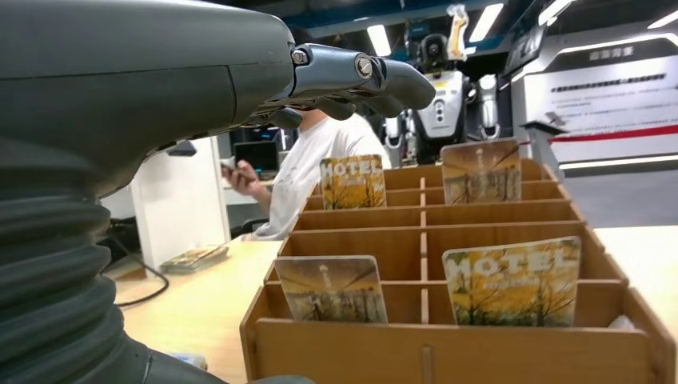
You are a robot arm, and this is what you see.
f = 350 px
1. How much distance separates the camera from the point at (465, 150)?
19.4 cm
